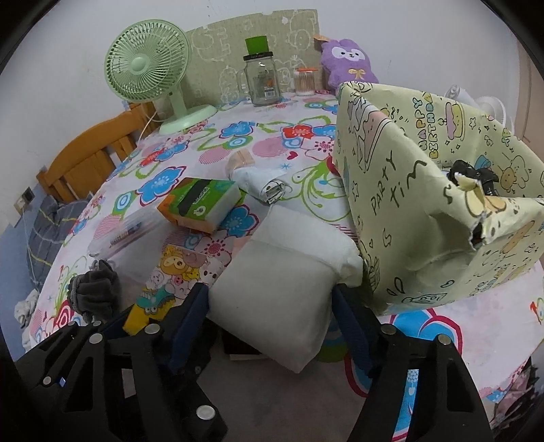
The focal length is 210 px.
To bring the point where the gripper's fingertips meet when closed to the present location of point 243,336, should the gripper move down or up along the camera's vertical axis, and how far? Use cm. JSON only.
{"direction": "down", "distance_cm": 1.8}

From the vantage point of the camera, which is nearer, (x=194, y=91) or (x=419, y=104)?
(x=419, y=104)

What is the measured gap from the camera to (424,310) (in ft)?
0.35

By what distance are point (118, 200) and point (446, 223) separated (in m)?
0.38

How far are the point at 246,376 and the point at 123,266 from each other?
166 millimetres

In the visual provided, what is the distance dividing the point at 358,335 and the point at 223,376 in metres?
0.09

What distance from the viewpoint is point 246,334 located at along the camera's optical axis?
9.9 cm

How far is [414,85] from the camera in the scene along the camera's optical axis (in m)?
0.45

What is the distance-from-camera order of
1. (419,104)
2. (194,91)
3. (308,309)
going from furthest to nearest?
(194,91) > (419,104) > (308,309)

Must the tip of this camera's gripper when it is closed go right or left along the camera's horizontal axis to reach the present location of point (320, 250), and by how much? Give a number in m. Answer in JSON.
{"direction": "right", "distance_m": 0.028}

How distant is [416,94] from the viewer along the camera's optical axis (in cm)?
12.2

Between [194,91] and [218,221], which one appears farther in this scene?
[194,91]

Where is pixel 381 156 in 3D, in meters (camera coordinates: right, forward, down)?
(0.049, 0.079, -0.034)

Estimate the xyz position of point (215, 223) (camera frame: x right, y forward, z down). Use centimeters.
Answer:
(-4.8, 17.7, -0.8)

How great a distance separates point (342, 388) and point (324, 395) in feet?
0.04

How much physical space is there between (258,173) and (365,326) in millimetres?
162

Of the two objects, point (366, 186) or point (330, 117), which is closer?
point (366, 186)

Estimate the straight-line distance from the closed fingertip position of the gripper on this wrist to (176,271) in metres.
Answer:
0.07

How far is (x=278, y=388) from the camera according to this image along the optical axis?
95 millimetres

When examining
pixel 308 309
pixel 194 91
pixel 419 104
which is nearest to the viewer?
pixel 308 309

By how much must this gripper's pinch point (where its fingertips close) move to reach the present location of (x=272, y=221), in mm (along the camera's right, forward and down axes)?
(0, 4, -44)

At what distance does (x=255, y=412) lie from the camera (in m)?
0.09

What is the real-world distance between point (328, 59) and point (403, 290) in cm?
57.3

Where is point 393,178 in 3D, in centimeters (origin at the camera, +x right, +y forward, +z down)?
(4.9, 7.1, -2.2)

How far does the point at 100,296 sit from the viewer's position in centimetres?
12.7

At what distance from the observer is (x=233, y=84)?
51.5 centimetres

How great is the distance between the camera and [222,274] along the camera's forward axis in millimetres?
115
